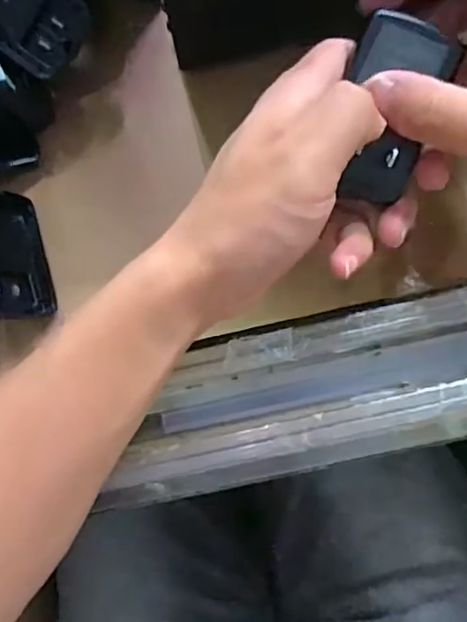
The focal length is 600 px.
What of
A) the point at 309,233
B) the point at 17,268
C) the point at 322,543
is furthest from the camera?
the point at 322,543

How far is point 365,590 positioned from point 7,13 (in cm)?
43.4

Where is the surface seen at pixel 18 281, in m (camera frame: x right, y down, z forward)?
(-0.118, -0.015, 0.325)

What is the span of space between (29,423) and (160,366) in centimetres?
5.6

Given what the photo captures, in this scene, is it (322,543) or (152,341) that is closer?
(152,341)

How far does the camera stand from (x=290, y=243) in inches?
8.88

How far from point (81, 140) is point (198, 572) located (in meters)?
0.33

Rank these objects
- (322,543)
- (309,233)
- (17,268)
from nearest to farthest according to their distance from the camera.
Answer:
(309,233) → (17,268) → (322,543)

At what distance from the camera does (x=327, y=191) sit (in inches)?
8.83

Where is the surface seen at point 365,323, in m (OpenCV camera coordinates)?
(0.061, 0.006, 0.285)

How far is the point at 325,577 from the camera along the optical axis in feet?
1.50

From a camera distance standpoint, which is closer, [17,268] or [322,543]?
[17,268]

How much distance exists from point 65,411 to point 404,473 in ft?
1.06

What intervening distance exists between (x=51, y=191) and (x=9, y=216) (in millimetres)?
30

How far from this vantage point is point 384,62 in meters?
0.25

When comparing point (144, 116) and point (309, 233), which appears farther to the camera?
point (144, 116)

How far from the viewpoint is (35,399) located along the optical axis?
217 mm

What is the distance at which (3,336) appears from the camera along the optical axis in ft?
1.08

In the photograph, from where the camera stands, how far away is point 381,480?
0.47 m

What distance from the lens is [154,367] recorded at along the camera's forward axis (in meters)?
0.24

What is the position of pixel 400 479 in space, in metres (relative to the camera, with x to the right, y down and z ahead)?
(0.127, 0.130, 0.464)

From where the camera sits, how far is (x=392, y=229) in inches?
10.12

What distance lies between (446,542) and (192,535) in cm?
18.9
